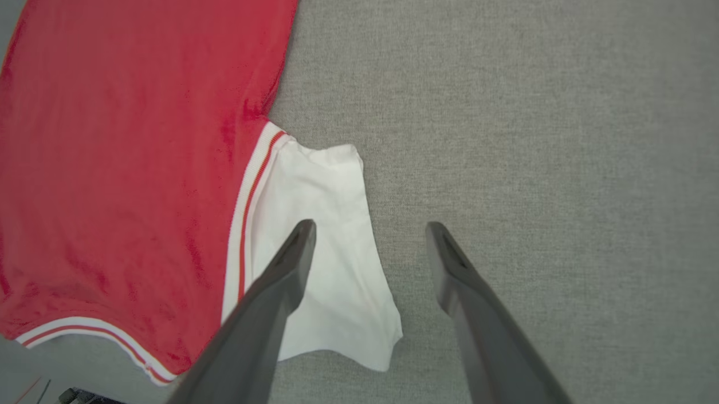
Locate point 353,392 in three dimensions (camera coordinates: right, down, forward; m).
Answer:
(-0.004, 0.113, 0.165)

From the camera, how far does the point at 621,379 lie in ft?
0.459

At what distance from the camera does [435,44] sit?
0.171 meters

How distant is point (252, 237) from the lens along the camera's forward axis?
0.581ft

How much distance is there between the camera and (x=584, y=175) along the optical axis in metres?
0.151

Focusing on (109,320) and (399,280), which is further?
(109,320)

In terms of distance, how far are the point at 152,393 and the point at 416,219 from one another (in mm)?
217

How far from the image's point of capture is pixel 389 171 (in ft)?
0.550

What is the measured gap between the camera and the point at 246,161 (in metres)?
0.181

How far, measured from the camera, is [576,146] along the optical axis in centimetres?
15.2

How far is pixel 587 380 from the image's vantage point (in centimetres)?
14.3

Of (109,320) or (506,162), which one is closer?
(506,162)

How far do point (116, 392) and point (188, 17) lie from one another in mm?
280

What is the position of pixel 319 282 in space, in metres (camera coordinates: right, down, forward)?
(-0.023, 0.048, 0.167)

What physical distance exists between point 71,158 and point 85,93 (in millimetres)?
54

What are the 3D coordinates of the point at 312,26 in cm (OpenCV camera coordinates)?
(-3.2, -11.9, 18.8)

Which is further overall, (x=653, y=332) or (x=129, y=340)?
(x=129, y=340)

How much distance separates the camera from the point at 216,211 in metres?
0.186

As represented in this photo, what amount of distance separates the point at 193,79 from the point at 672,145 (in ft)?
0.974

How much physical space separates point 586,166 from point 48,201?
1.254 ft

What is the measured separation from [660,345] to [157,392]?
0.999 feet
